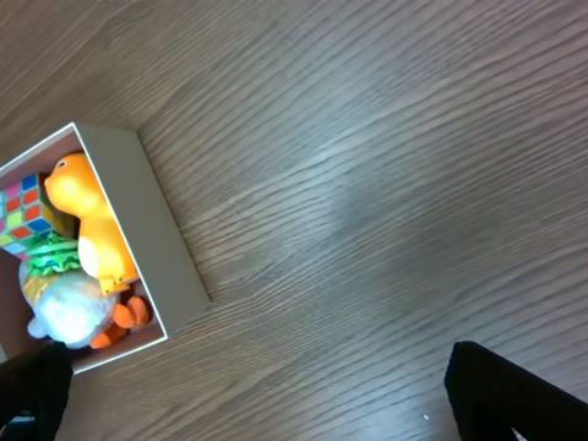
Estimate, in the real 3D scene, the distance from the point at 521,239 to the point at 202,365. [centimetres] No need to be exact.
32cm
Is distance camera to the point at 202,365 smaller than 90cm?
Yep
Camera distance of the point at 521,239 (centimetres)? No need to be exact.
34cm
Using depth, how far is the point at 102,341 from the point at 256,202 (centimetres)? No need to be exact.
22cm
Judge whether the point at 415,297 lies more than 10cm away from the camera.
Yep
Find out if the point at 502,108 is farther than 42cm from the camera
Nope
